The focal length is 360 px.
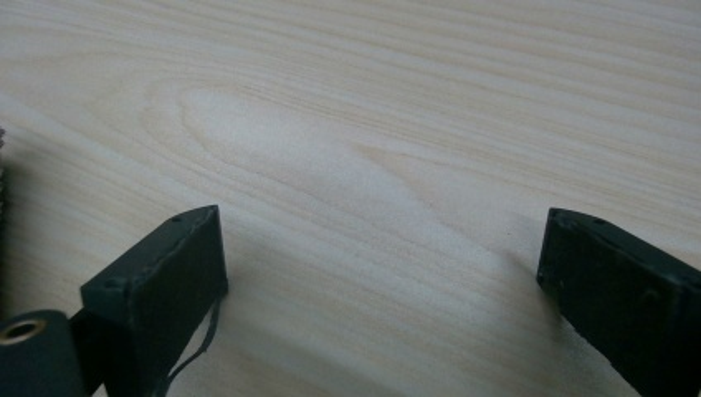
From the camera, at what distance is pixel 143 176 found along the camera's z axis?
0.116m

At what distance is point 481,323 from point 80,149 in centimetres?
13.9

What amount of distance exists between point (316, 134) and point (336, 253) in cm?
4.4

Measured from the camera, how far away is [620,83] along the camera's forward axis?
0.136 meters

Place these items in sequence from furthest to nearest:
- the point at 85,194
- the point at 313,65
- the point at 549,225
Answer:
1. the point at 313,65
2. the point at 85,194
3. the point at 549,225

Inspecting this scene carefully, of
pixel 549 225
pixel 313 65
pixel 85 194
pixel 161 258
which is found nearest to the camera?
pixel 161 258

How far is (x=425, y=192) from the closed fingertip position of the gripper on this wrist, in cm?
1.7

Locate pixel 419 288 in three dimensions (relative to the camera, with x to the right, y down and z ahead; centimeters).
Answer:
(1.9, 2.5, 9.9)

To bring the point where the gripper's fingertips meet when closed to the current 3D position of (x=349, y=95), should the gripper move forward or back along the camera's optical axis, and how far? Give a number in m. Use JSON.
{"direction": "forward", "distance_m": 0.020}

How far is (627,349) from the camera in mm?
63

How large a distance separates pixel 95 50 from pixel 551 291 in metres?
0.184

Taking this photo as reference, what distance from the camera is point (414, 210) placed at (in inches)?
4.35

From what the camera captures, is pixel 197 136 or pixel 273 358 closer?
pixel 273 358

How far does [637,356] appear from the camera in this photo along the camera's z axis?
61mm

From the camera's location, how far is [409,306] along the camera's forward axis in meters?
0.097

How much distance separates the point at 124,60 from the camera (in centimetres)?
14.1

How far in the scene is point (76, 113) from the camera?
0.129m

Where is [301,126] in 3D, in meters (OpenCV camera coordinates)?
(-0.017, -0.025, 0.126)

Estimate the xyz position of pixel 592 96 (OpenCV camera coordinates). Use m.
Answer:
(0.090, -0.038, 0.132)

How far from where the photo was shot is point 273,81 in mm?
136

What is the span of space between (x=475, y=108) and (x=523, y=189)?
0.115 ft

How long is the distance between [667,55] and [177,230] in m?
0.187

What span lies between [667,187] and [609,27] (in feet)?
0.257

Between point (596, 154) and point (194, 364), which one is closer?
point (194, 364)

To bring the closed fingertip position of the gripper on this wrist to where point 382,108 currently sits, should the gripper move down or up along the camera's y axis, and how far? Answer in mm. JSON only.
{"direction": "up", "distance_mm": 39}

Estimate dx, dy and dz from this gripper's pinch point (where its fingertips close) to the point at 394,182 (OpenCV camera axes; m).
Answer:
(0.005, -0.012, 0.003)
